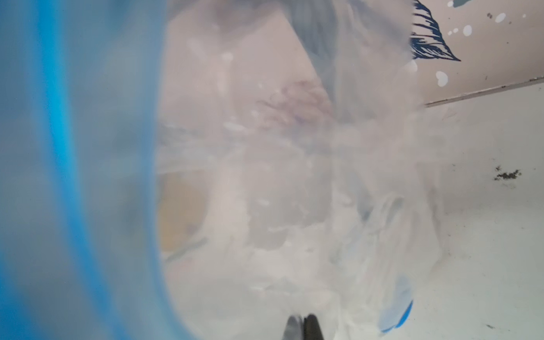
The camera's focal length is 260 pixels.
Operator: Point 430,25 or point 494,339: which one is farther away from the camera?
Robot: point 430,25
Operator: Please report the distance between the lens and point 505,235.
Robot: roughly 27.8 cm
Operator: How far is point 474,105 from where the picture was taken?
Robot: roughly 38.1 cm
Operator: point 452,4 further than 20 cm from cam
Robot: yes
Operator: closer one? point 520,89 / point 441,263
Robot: point 441,263
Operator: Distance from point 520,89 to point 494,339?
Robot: roughly 32.6 cm
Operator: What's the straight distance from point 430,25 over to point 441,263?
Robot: roughly 31.6 cm
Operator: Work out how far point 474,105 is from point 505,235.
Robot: roughly 20.0 cm
